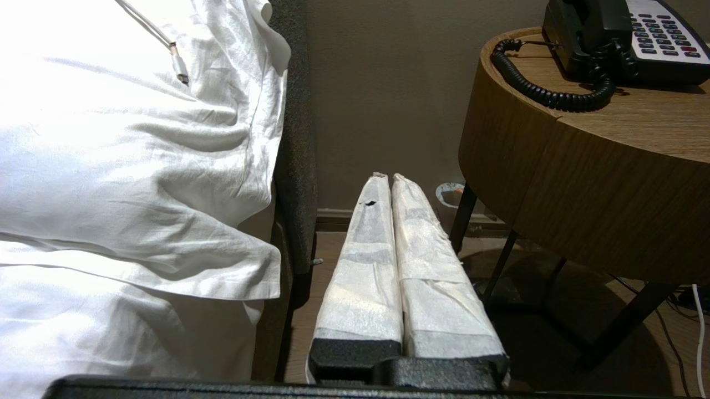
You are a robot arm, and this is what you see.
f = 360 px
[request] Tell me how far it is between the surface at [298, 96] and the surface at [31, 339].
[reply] Approx. 500mm.
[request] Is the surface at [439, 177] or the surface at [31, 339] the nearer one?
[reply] The surface at [31, 339].
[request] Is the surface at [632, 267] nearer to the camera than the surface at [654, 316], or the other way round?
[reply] The surface at [632, 267].
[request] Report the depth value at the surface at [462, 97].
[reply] Approx. 785mm.
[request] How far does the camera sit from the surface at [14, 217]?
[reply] Approx. 232mm.
